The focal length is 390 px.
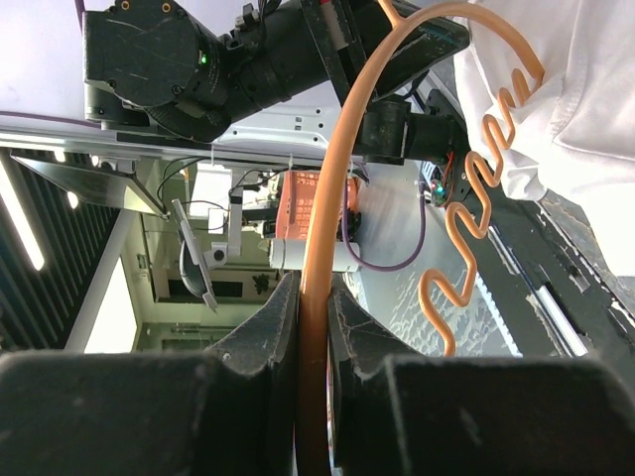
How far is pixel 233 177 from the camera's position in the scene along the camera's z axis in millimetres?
875

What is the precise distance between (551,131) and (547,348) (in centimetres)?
19.4

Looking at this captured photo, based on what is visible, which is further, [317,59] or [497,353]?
[497,353]

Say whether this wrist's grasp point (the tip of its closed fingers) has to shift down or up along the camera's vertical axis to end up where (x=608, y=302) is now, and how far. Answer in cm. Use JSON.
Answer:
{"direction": "down", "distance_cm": 3.2}

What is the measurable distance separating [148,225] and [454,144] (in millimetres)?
4830

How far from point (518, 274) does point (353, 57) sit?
276 mm

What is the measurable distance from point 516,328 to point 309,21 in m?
0.34

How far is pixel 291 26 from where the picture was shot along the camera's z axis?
0.817ft

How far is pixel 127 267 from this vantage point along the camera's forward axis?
15.314 feet

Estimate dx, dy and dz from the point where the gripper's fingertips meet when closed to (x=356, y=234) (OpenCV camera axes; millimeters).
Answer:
(97, -28, 794)

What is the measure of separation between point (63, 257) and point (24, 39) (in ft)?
12.28

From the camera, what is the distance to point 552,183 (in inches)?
11.70

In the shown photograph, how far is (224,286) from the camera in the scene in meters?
5.05

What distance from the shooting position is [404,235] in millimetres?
677

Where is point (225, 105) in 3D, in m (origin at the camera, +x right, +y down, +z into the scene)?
(-0.064, -0.093, 0.268)

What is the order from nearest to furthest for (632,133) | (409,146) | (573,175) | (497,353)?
(632,133) → (573,175) → (497,353) → (409,146)

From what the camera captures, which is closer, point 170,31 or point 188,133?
point 170,31

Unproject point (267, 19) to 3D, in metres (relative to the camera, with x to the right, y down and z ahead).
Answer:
(-0.033, -0.146, 0.256)

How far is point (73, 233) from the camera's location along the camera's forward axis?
3.91m

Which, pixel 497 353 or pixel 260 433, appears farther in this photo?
pixel 497 353

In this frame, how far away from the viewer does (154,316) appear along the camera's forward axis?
4.79 metres

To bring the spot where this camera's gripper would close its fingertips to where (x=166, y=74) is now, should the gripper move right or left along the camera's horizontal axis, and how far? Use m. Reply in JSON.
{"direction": "left", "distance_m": 0.080}

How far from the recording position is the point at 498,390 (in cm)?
3.3

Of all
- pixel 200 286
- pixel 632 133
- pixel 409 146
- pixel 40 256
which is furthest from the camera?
pixel 40 256

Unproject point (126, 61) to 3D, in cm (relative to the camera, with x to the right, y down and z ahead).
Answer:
(-10.2, -9.5, 20.5)

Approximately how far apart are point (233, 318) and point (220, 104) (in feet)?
16.49

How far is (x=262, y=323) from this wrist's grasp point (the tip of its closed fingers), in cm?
5.8
